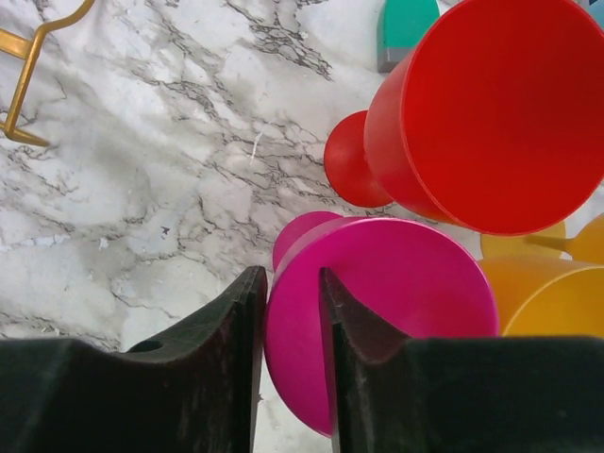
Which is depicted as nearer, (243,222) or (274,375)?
(274,375)

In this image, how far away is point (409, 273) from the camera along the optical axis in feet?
0.46

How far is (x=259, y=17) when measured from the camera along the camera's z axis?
0.27 meters

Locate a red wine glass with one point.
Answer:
(500,104)

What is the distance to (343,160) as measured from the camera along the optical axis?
28.5 centimetres

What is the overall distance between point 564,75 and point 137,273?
283mm

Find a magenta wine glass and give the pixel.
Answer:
(397, 302)

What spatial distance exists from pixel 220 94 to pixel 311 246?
190 mm

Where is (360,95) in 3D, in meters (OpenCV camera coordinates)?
(0.043, -0.103, 0.285)

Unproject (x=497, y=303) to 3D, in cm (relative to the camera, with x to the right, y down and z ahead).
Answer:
(7.7, 3.0, 14.6)

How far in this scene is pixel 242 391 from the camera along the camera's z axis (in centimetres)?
9.4

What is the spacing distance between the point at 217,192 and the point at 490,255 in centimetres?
22.5

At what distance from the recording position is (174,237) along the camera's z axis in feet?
0.92

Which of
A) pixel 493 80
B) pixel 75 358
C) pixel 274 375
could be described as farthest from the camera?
pixel 493 80

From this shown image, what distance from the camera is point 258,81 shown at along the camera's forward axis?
0.28 meters

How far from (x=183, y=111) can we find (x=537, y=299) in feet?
0.85

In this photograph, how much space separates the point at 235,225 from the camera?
285 millimetres

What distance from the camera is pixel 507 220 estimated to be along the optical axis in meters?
0.14

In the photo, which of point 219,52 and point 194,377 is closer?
point 194,377
